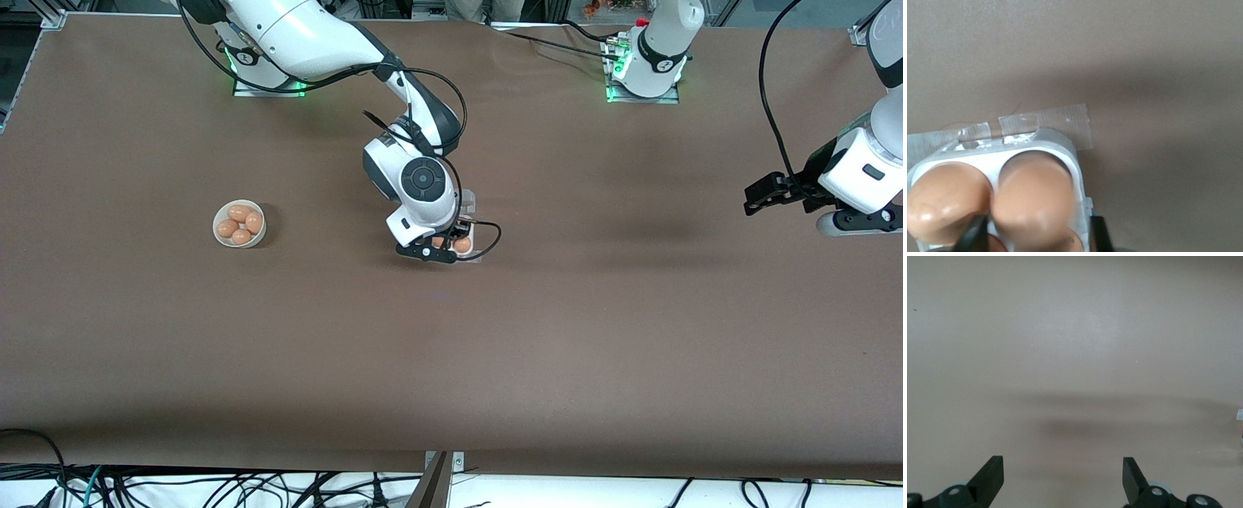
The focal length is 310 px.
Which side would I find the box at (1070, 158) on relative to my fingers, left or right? Right
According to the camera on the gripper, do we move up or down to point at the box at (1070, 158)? Up
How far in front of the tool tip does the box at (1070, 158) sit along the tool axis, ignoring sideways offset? Approximately 0.3 inches
